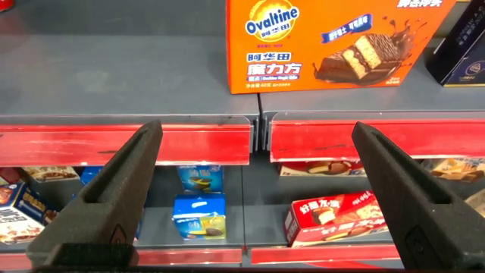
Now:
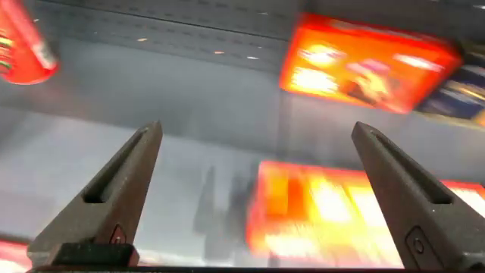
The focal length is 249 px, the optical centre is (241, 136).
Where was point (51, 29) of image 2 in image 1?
out of view
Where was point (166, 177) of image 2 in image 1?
[137, 59]
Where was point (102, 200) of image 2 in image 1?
on the gripper
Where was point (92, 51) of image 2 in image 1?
out of view
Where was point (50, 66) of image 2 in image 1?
out of view
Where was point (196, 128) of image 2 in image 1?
[164, 23]
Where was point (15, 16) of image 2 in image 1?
out of view
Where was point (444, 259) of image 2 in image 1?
on the gripper
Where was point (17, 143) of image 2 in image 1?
out of view
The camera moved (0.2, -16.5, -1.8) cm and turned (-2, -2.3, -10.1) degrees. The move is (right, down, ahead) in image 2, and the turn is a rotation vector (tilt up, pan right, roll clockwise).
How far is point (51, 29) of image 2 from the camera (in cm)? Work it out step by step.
In image 1: out of view, so can't triangulate
Depth by eye ≈ 40.3 cm
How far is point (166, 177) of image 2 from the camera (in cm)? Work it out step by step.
In image 1: (137, 59)
Lens distortion: small
With the camera's turn undone = (137, 59) rotated by (2, 2.3, 10.1) degrees = (163, 34)
Shift in y = 34 - 177 = -143 px
Pixels from centre = 34 - 136 = -102 px
Depth = (focal length · move down - pixels from centre · move ahead) / shift = (249 · (-16.5) - (-102) · (-1.8)) / (-143) = (-4108.5 - 183.6) / (-143) = -4292.1 / (-143) = 30.0 cm
